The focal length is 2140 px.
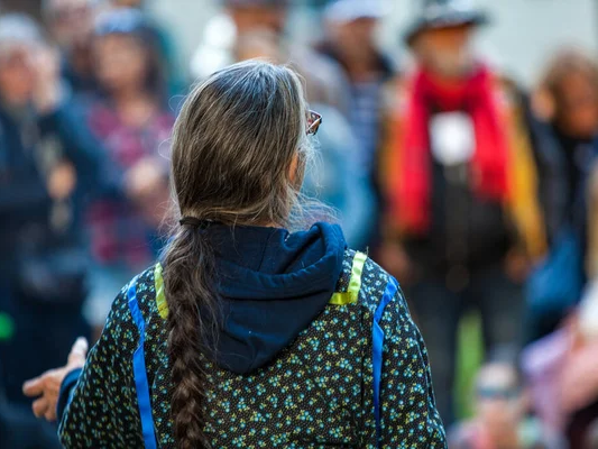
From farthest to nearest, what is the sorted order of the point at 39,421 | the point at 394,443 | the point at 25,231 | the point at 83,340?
1. the point at 25,231
2. the point at 39,421
3. the point at 83,340
4. the point at 394,443

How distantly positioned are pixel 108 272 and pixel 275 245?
6135mm

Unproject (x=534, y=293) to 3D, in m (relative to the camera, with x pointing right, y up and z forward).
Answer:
(1.13, -0.33, 10.31)

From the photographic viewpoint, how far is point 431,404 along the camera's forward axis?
357cm

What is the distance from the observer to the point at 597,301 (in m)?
10.1

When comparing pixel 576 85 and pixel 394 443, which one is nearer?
pixel 394 443

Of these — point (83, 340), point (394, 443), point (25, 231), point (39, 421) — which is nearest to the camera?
point (394, 443)

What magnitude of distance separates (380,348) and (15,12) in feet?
34.1

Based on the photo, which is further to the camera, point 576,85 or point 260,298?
point 576,85

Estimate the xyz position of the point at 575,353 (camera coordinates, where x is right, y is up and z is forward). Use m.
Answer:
(1.30, -0.60, 10.08)

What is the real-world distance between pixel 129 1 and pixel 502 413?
2.77m

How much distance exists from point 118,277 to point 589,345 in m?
2.23

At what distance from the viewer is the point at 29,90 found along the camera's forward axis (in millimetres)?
9591

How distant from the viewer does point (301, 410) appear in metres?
3.46

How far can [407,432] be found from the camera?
3.46 m

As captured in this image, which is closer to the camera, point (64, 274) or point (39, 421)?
point (39, 421)

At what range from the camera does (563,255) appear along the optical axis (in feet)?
34.3

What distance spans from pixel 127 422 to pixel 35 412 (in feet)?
1.81

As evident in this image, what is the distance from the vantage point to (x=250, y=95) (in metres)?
3.52

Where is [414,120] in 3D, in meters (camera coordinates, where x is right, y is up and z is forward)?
(0.53, 0.48, 9.89)

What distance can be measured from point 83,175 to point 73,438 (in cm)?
585

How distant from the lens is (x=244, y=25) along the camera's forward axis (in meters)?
10.3

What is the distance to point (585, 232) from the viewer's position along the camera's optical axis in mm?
10415
